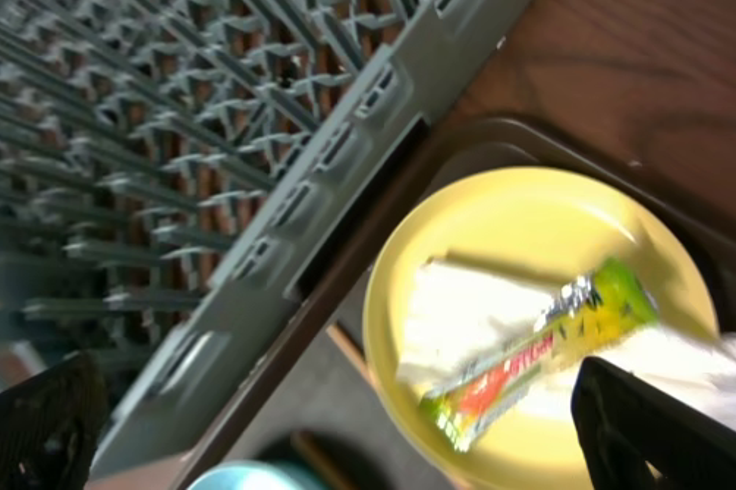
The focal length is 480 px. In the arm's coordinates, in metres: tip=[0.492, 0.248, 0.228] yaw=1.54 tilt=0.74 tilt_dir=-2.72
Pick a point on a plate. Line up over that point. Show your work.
Plate: at (534, 219)
Going straight down, the gripper lands at: (462, 354)
Gap right in the image ~ 0.047 m
Gap up in the image ~ 0.081 m
Image right, in the arm's axes = (cos(yaw), sin(yaw)) = (cos(1.54), sin(1.54)) = (0.031, 1.000)
Image up, in the arm's axes = (-sin(yaw), cos(yaw)) = (-1.000, 0.031)
Move = gap right * image right + gap up * image up = 0.047 * (0.031, 1.000) + 0.081 * (-1.000, 0.031) = (-0.080, 0.050) m
New position = tip + move = (0.492, 0.248) + (-0.080, 0.050) = (0.412, 0.298) m
Length of the move = sqrt((-0.080)**2 + 0.050**2) = 0.094 m
Lined up already (within 0.02 m)? 0.094 >= 0.02, so no
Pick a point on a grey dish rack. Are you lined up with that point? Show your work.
Grey dish rack: at (147, 115)
Going straight down, the gripper lands at: (462, 354)
Gap right in the image ~ -0.261 m
Gap up in the image ~ 0.197 m
Image right, in the arm's axes = (cos(yaw), sin(yaw)) = (cos(1.54), sin(1.54)) = (0.031, 1.000)
Image up, in the arm's axes = (-sin(yaw), cos(yaw)) = (-1.000, 0.031)
Move = gap right * image right + gap up * image up = -0.261 * (0.031, 1.000) + 0.197 * (-1.000, 0.031) = (-0.205, -0.255) m
New position = tip + move = (0.492, 0.248) + (-0.205, -0.255) = (0.287, -0.007) m
Length of the move = sqrt((-0.205)**2 + (-0.255)**2) = 0.327 m
Lined up (within 0.02 m)? 0.327 >= 0.02, so no
